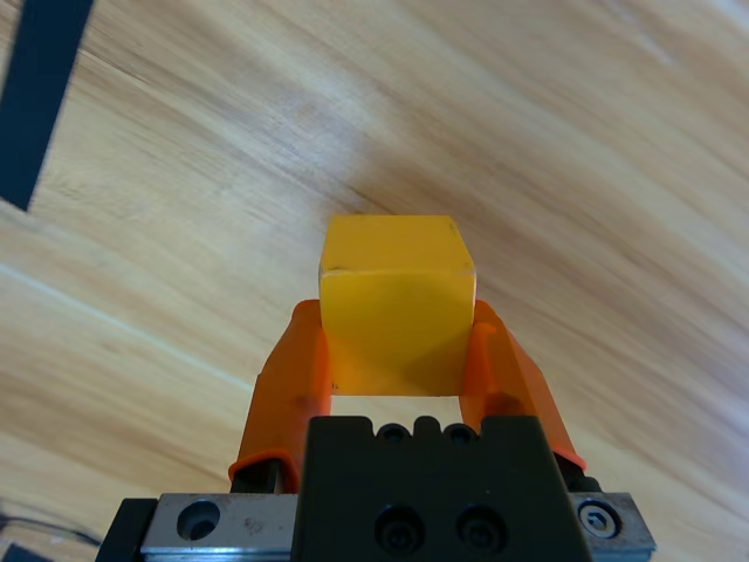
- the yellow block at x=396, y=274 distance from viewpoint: 118 mm
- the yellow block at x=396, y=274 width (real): 40 mm
